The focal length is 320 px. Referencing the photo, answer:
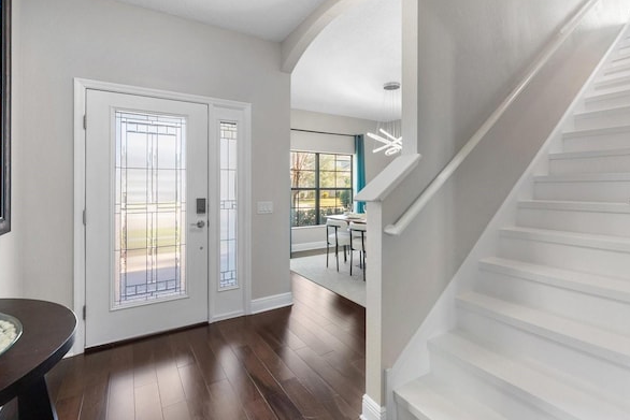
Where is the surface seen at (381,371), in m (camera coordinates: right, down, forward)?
(0.34, 0.82, 1.64)

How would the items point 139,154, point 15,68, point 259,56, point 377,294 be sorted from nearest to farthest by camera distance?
point 377,294 → point 15,68 → point 139,154 → point 259,56

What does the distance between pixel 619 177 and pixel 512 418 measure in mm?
1536

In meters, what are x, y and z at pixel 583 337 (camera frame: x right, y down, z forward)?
(1.17, 0.56, 1.37)

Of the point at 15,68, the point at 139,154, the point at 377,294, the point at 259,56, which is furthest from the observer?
the point at 259,56

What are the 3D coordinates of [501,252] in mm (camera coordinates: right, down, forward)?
(1237, 284, 2087)

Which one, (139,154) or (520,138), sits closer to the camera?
(520,138)

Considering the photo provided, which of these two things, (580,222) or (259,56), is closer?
(580,222)

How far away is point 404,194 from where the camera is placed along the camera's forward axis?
170 centimetres

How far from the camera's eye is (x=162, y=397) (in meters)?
1.93

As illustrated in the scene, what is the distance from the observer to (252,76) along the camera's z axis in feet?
10.1

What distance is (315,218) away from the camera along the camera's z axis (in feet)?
22.9

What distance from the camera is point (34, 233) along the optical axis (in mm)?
2317

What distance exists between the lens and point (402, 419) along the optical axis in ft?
5.35

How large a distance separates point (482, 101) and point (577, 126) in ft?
3.65

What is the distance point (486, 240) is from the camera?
206 cm

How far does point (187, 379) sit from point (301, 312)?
1326 mm

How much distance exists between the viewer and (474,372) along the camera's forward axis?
5.05ft

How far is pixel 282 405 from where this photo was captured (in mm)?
1834

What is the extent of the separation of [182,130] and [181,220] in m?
0.79

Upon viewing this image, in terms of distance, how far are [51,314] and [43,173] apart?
160 cm

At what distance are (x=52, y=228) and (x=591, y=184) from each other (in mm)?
3702
